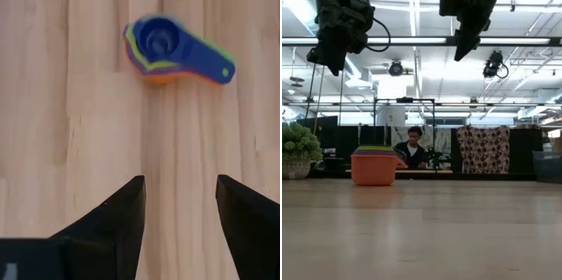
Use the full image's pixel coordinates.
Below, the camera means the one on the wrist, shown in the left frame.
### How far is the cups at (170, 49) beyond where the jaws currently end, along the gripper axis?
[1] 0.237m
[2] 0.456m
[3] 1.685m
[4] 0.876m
1

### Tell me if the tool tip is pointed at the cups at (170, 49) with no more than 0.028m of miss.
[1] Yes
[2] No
2

